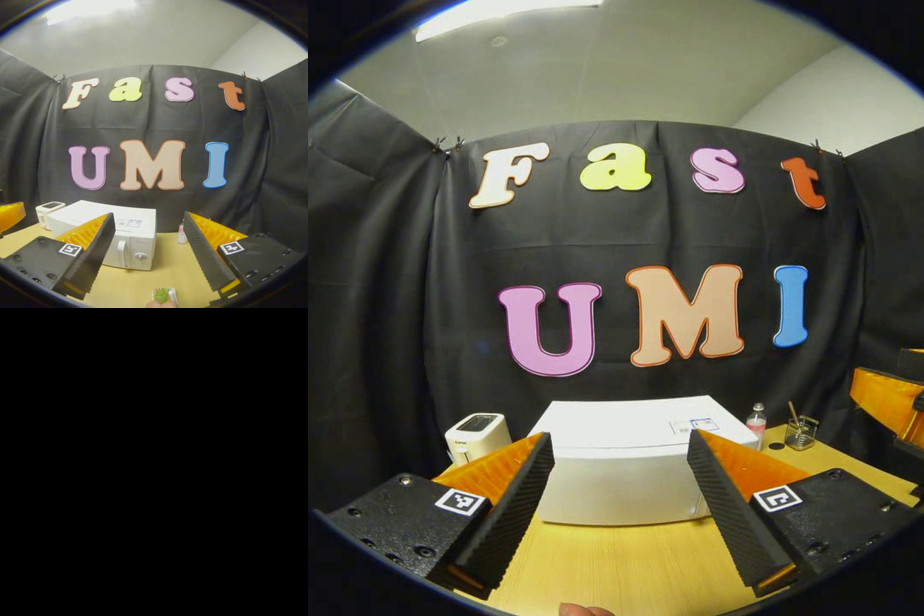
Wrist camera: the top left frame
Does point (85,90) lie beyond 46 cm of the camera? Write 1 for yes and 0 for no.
1
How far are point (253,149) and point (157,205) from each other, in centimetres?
71.9
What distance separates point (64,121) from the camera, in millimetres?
729
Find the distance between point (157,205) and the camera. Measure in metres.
0.708
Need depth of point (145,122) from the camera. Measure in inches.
28.5
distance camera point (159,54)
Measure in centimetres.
135.3
